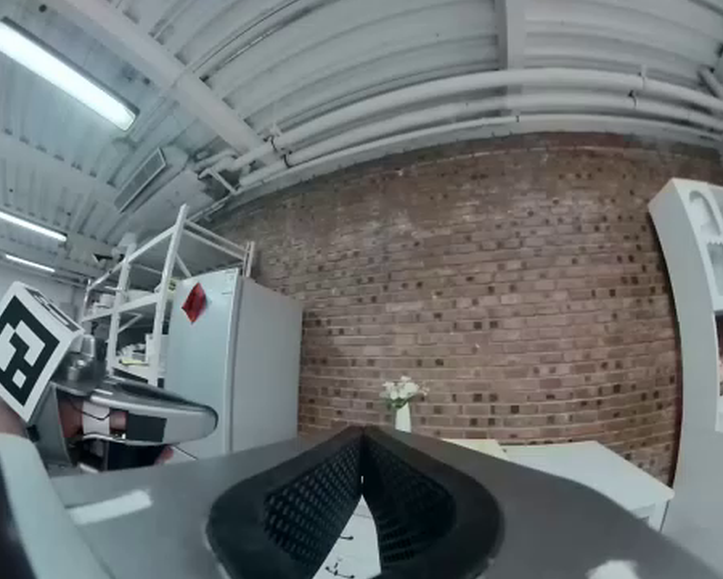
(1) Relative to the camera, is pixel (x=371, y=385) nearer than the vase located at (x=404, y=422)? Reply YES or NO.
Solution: NO.
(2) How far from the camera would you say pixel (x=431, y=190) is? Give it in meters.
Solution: Roughly 1.411 m.
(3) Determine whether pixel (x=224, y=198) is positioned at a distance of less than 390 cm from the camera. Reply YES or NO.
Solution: YES.
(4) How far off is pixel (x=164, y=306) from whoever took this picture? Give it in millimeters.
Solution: Roughly 1112 mm.
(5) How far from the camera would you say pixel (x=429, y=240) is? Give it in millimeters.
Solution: Roughly 1327 mm.
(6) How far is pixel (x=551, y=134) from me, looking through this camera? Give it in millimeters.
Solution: Roughly 1213 mm.
